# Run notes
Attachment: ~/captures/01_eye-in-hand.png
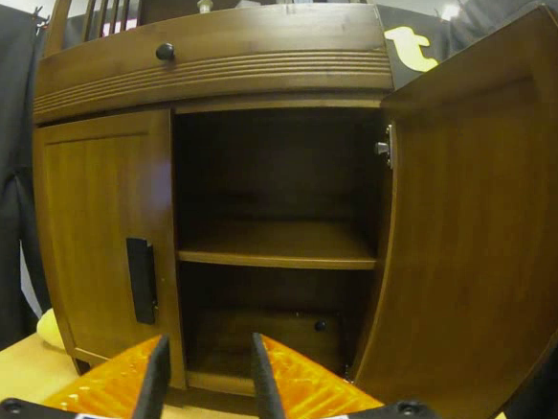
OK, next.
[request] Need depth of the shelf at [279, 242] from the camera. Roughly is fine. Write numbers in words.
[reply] Forty-five centimetres.
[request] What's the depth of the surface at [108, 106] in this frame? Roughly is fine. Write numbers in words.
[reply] Thirty-five centimetres.
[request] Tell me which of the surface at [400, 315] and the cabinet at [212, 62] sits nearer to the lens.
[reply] The surface at [400, 315].
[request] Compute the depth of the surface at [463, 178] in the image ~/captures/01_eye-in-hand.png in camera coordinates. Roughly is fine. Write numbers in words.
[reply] Nineteen centimetres.
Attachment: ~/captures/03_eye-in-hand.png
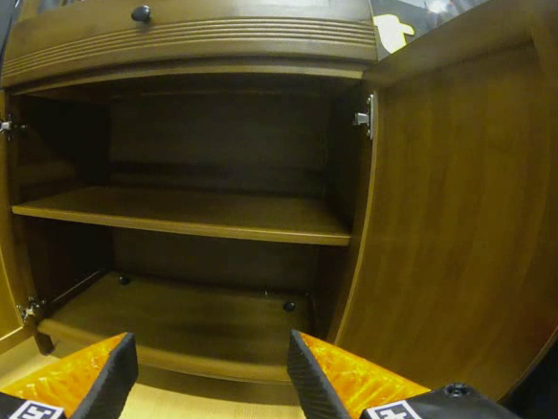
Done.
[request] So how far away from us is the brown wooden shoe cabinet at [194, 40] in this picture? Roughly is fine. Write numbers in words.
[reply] Thirty centimetres.
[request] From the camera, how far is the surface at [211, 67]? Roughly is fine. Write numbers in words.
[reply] Thirty-one centimetres.
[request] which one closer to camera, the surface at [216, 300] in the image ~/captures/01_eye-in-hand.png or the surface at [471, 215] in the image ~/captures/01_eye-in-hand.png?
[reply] The surface at [471, 215] in the image ~/captures/01_eye-in-hand.png.
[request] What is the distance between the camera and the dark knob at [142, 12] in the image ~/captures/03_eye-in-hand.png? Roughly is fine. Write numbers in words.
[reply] Twenty-seven centimetres.
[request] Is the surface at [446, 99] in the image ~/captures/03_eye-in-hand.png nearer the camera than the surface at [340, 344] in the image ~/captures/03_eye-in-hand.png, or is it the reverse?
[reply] The surface at [446, 99] in the image ~/captures/03_eye-in-hand.png.
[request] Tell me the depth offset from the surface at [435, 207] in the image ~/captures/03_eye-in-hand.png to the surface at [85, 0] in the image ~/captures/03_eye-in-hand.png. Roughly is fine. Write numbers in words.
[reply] Seven centimetres.
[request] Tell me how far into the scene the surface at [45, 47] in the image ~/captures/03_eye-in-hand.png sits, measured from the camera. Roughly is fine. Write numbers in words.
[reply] Twenty-eight centimetres.
